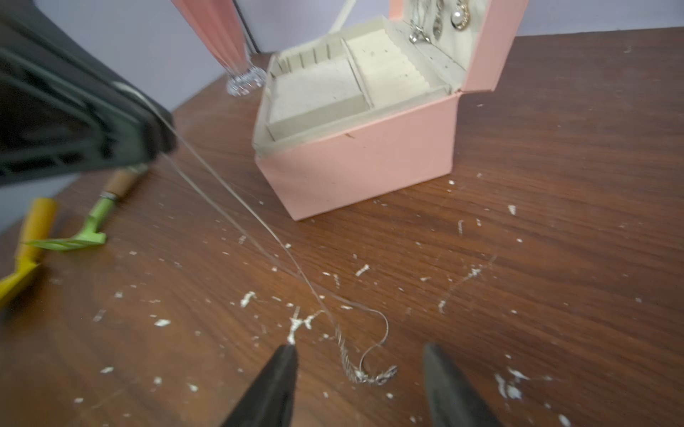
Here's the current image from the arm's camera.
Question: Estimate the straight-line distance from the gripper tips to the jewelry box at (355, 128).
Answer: The gap between the jaw tips and the jewelry box is about 16.0 cm.

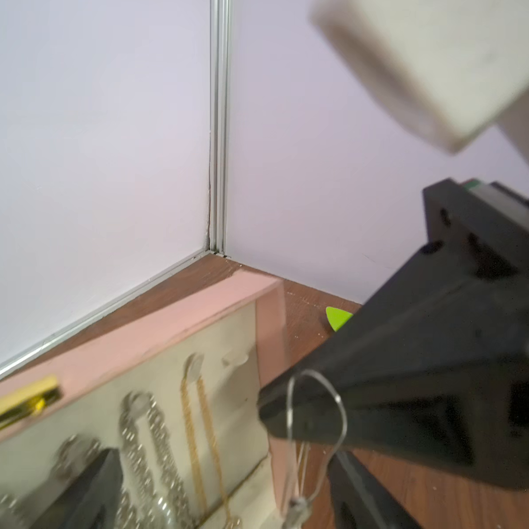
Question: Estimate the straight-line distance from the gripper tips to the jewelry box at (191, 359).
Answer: The gap between the jaw tips and the jewelry box is about 4.2 cm.

